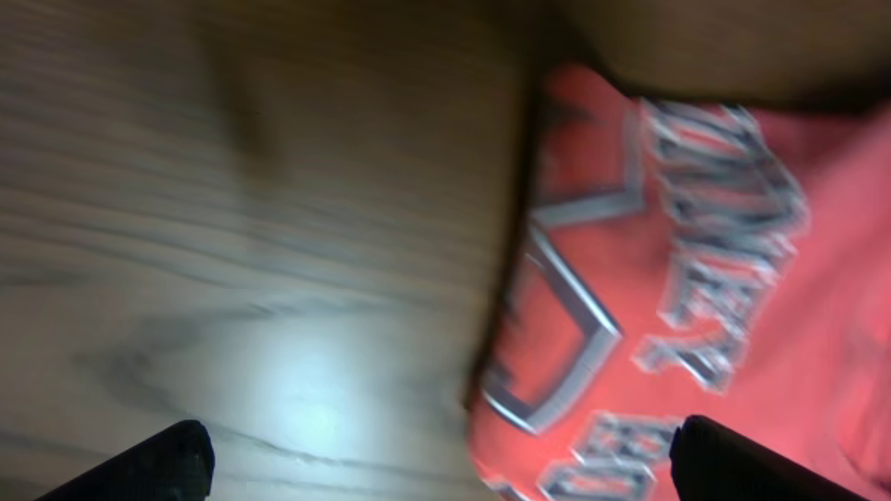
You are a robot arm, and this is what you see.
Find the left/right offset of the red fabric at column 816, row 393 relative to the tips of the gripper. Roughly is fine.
17 cm to the right, approximately.
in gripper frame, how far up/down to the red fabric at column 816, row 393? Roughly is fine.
Move the gripper 7 cm down.
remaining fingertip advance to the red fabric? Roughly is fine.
Close to 10 cm.
